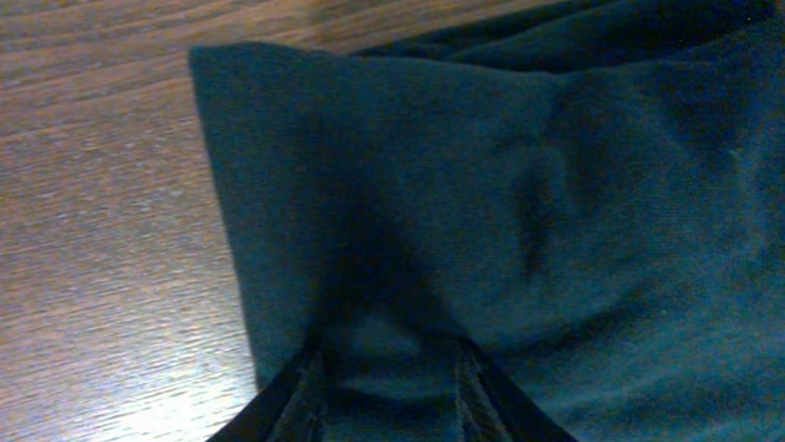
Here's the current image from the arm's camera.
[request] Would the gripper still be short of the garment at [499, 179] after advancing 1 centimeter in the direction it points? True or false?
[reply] true
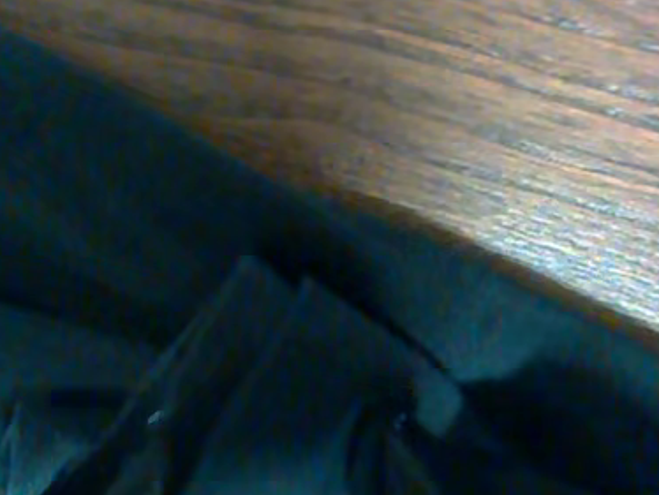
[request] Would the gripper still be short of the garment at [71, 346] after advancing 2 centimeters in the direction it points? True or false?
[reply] false
